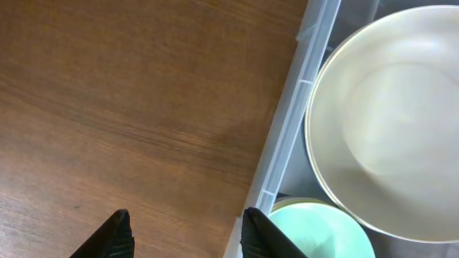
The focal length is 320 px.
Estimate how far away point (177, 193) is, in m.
0.361
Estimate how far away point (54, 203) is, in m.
0.367
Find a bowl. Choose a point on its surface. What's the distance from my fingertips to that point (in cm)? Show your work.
Where the fingertips would meet: at (187, 226), depth ≈ 9.5 cm
Bowl: at (405, 125), depth ≈ 32.7 cm
Ahead = object depth − fingertip depth = 32.7 − 9.5 = 23.2 cm
Right of the fingertips ≈ 22.1 cm
Down from the fingertips ≈ -2.0 cm
Straight-line distance = √(ahead² + right² + down²) = √(23.2² + 22.1² + (-2.0)²) = 32.1 cm
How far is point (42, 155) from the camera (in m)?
0.366
